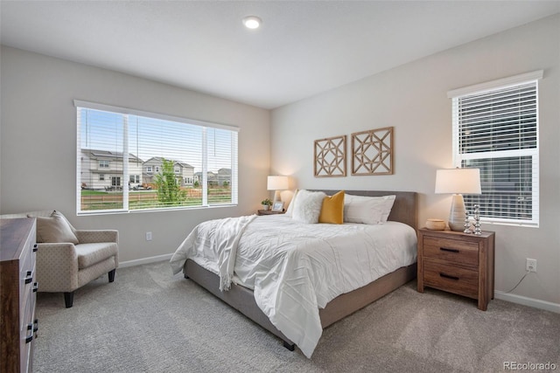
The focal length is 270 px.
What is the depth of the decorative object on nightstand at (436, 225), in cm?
274.4
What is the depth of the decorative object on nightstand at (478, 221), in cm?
258.8
